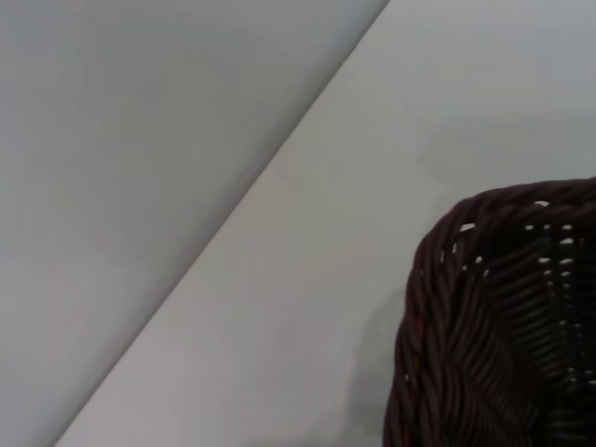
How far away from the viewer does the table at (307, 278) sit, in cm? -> About 29.8 cm.
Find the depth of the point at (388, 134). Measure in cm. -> About 33.4 cm.
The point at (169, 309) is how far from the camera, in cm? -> About 31.5 cm.
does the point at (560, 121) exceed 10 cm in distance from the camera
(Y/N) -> Y.
